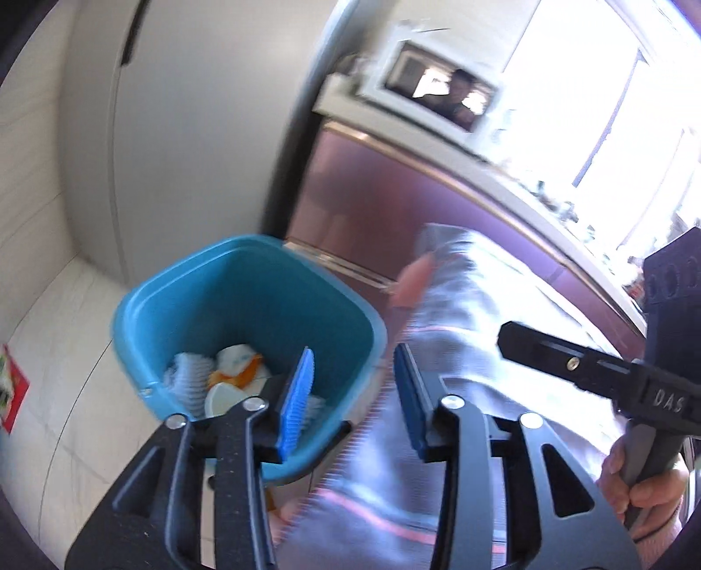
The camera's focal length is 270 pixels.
In this image, is the tall grey fridge door at 183,131 over 20 cm away from the camera?
A) Yes
B) No
A

depth of the blue square plastic trash bin at 183,280
A) 21.8 cm
B) 15.1 cm
A

Estimate the camera's range to pixel 336,181.
A) 56.0 cm
B) 113.0 cm
A

How far into the scene is pixel 463,496, counting from the camera?
A) 0.9 cm
B) 1.5 cm
C) 2.5 cm
D) 4.0 cm
D

